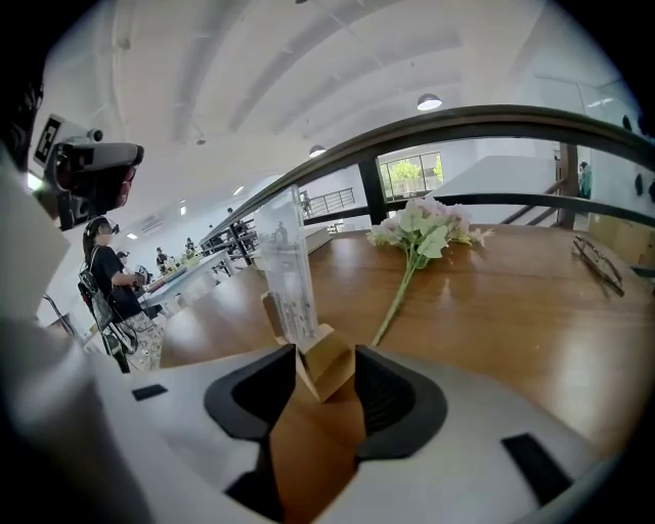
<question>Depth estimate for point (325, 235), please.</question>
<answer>47.8 cm</answer>
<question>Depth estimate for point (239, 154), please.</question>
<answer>372.6 cm</answer>
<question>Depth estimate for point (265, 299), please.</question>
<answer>13.5 cm</answer>
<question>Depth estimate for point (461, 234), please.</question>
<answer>21.6 cm</answer>
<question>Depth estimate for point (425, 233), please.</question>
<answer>21.6 cm</answer>
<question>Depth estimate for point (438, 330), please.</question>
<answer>11.6 cm</answer>
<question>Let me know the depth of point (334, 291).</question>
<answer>23.0 cm</answer>
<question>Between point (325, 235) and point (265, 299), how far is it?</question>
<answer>36.9 cm</answer>
